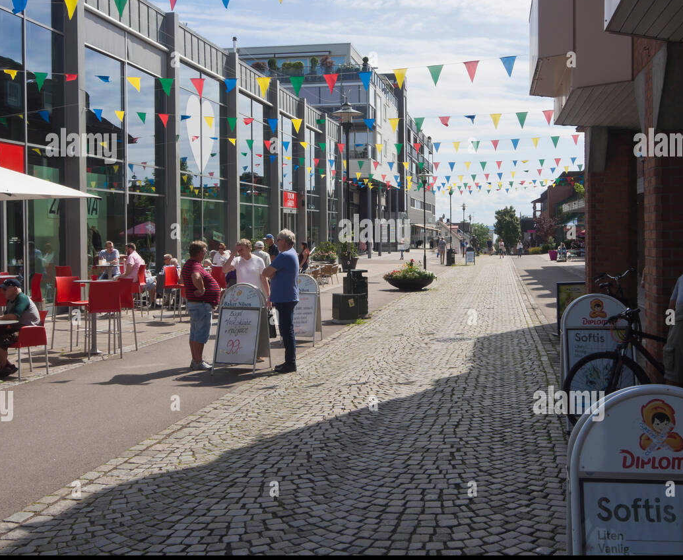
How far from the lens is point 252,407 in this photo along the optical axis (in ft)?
25.7

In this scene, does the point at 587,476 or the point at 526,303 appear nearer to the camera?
the point at 587,476

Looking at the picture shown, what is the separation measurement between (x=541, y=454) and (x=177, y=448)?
3074 millimetres

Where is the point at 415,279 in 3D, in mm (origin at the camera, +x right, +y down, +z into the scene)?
(2480, -13, 24075)

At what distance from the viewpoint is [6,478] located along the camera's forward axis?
5.57 m

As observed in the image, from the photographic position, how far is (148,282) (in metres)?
17.9

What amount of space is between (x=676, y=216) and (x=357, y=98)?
57.1 m

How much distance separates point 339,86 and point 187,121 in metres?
37.3

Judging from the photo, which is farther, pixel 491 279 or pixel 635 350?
pixel 491 279

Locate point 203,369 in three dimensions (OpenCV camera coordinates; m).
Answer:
(-1.91, 1.24, 10.13)

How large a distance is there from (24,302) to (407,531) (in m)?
6.88

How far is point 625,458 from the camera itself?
2881 millimetres

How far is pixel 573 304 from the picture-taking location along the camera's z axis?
6.53 meters

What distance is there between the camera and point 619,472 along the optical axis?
9.47 ft

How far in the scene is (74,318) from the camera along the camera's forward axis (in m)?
15.4

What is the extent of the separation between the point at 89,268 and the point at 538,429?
44.4 feet

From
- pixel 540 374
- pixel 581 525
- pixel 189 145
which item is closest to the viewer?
pixel 581 525

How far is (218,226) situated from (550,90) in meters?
17.9

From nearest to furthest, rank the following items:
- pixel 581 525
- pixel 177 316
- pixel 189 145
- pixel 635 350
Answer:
pixel 581 525, pixel 635 350, pixel 177 316, pixel 189 145

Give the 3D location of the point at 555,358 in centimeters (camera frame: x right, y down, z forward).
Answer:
(311, 114, 1038)

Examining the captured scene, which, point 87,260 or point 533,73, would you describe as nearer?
point 533,73

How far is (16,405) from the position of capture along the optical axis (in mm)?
7947

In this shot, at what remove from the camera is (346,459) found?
5825mm
